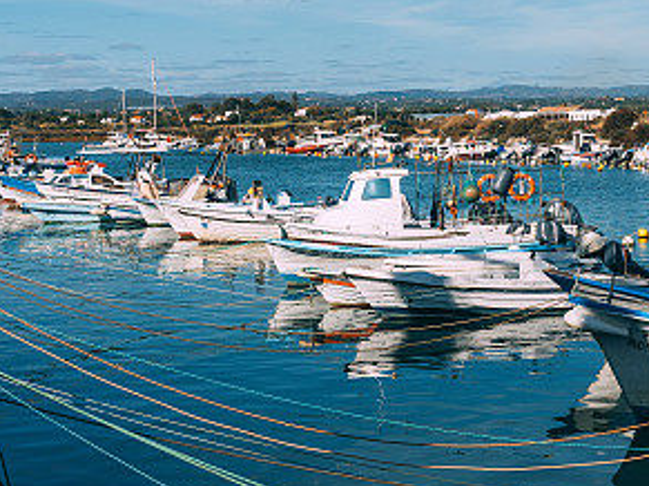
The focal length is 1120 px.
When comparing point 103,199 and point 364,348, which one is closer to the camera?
point 364,348

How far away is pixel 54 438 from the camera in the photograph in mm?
18955

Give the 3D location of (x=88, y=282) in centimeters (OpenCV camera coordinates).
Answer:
(-777, 125, 3904)

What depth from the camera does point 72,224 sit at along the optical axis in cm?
5930

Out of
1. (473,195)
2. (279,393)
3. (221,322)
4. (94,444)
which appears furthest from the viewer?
(473,195)

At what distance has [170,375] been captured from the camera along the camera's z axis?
23629 mm

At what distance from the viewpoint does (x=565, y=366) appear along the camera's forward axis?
80.5 feet

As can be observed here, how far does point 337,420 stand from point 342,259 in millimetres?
13292

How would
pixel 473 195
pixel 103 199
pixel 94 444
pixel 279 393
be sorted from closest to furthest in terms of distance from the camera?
pixel 94 444
pixel 279 393
pixel 473 195
pixel 103 199

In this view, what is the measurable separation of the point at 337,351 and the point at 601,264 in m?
7.05

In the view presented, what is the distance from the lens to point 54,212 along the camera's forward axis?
59161mm

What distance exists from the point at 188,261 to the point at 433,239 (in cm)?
1510

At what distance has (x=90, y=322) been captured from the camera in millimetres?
29794

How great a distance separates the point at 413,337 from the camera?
1117 inches

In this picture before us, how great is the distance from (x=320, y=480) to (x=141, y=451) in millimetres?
3334

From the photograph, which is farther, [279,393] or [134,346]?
[134,346]

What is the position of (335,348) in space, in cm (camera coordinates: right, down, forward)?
(32, 252, 2715)

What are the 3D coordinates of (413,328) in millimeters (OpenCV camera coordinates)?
(2382, 2254, 29559)

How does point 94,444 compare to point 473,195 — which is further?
point 473,195

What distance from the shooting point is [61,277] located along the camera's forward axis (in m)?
40.0

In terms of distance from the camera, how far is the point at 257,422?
1923 centimetres

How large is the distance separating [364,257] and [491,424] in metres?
13.8

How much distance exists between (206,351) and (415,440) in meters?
8.77
